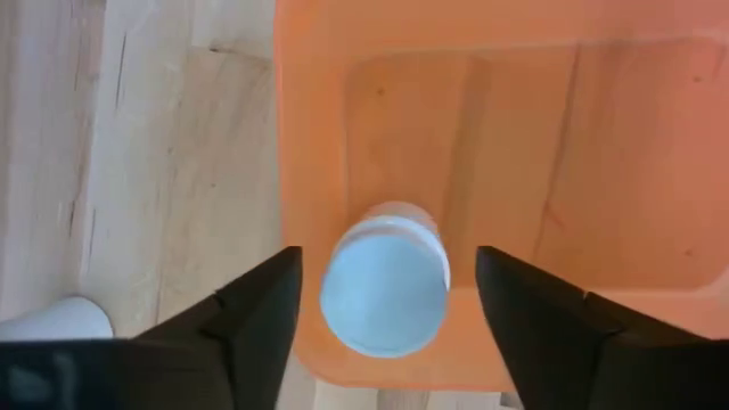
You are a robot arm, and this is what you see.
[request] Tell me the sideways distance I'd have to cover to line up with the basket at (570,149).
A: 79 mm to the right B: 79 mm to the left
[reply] A
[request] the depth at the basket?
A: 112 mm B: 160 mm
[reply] B
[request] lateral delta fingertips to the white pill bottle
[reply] 5 mm to the left.
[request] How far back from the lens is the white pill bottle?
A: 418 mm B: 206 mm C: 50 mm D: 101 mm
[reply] D
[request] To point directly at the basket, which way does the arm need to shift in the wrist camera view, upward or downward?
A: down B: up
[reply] B
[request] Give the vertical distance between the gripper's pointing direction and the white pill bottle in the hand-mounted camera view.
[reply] 2 mm down.
